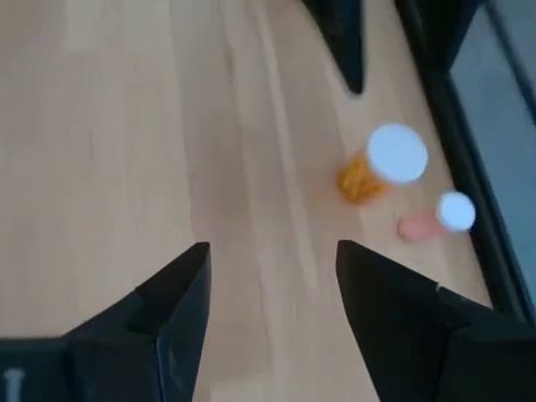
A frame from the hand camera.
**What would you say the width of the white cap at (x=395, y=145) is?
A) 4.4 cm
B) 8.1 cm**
A) 4.4 cm

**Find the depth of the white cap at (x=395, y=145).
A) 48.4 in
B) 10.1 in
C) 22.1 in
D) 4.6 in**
B) 10.1 in

